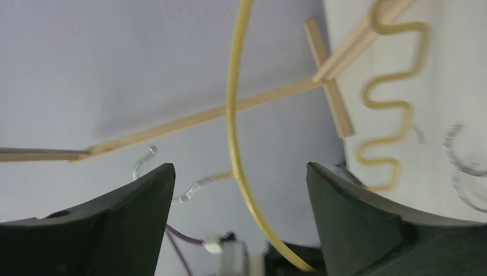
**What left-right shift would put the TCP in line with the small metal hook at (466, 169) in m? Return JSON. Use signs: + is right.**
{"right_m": 0.258}

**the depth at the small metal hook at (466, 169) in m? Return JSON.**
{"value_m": 0.282}

